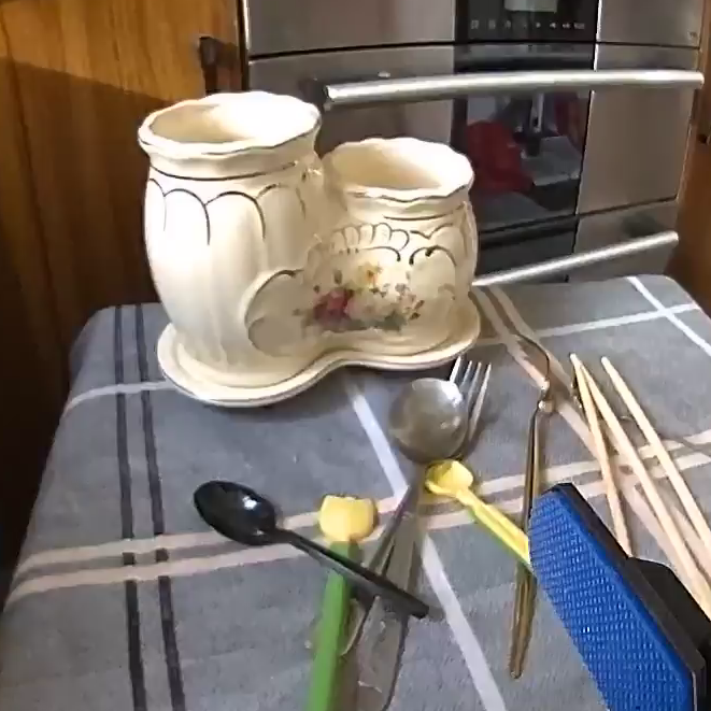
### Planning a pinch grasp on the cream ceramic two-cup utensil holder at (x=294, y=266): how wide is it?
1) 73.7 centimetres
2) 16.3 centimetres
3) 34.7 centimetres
2)

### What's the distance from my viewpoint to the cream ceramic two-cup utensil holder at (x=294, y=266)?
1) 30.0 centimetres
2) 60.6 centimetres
1)

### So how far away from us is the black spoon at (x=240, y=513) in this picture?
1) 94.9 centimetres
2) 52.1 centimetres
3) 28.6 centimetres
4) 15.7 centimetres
3)

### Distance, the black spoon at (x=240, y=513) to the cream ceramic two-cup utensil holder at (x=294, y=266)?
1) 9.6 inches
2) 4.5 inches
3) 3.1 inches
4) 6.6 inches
2)

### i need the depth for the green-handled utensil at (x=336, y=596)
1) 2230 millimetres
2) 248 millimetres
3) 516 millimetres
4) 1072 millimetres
2)

